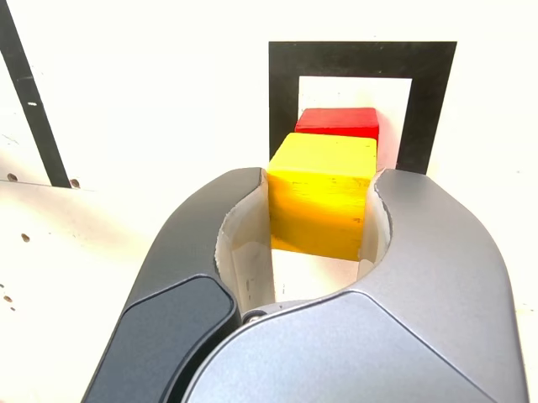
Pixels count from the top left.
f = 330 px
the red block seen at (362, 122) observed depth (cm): 16.3
